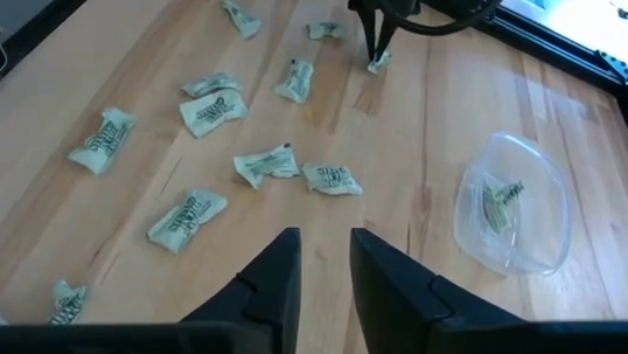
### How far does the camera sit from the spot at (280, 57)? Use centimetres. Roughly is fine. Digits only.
41

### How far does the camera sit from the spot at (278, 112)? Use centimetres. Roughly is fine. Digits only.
37

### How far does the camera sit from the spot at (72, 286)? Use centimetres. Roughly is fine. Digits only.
23

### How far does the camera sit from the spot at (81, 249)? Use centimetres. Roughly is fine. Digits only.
24

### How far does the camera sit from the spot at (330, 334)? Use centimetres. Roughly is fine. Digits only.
27

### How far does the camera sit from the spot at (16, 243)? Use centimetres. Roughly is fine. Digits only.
23

